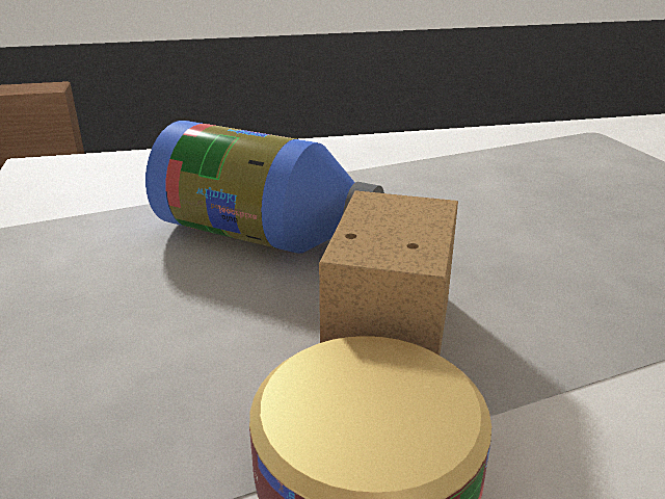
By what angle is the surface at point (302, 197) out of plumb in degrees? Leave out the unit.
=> 22
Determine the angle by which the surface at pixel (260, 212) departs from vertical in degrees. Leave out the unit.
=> 5
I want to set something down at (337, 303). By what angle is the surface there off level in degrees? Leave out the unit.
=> 90
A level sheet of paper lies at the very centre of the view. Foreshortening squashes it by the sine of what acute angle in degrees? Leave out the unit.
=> 30
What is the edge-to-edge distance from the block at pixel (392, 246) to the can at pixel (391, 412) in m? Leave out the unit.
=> 0.01
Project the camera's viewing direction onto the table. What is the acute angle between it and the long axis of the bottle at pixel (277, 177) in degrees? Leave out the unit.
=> 65
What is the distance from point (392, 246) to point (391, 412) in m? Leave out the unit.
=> 0.08
